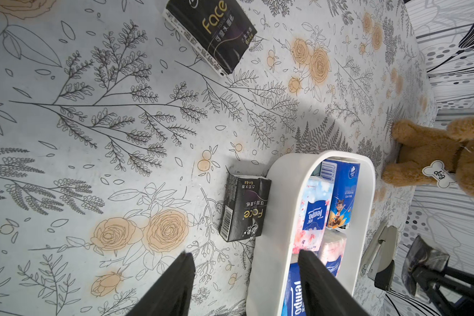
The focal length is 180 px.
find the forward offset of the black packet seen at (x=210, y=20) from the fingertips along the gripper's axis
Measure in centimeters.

roughly 10.6 centimeters

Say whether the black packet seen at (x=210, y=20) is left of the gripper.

yes

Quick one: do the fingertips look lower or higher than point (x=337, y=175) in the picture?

lower

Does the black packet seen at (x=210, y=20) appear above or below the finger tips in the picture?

above

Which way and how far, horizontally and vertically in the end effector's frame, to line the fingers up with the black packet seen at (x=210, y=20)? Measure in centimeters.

left: 2.5 centimeters, up: 11.4 centimeters

